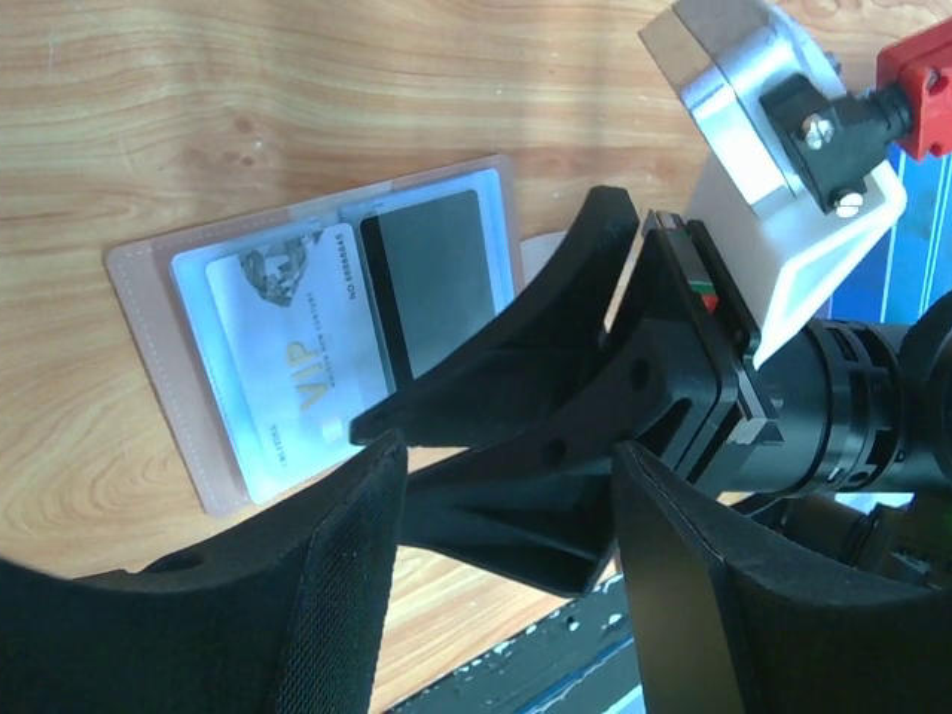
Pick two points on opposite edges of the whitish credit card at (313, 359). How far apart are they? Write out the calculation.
Actual size ≈ 5.5 cm
Opposite edges: (238, 374), (379, 347)
Size in the image = sqrt((379 - 238)^2 + (374 - 347)^2) = 144 px
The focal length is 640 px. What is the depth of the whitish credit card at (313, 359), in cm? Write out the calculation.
Distance = focal length * actual size / size in the image = 640 * 5.5 / 144 = 24.4 cm
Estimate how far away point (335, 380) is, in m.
0.25
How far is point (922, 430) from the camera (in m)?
0.18
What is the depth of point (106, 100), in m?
0.18
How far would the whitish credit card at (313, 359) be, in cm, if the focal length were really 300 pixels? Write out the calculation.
Distance = focal length * actual size / size in the image = 300 * 5.5 / 144 = 11.5 cm
